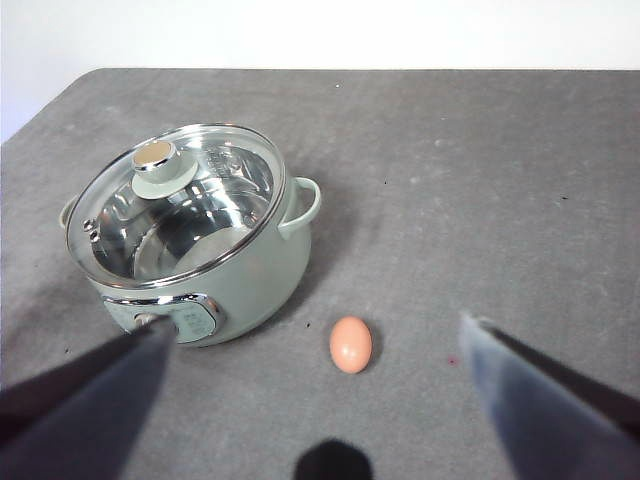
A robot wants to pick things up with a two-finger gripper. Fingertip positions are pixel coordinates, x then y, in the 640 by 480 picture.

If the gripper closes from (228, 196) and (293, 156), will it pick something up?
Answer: Yes

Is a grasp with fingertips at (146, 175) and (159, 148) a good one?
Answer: No

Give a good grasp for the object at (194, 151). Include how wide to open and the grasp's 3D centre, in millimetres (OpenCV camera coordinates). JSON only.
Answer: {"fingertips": [[145, 153], [161, 170]], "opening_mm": 48, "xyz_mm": [-211, -93, 546]}

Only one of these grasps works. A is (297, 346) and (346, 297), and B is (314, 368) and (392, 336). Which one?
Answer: B

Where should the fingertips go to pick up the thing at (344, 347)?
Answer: [[324, 351], [383, 349]]

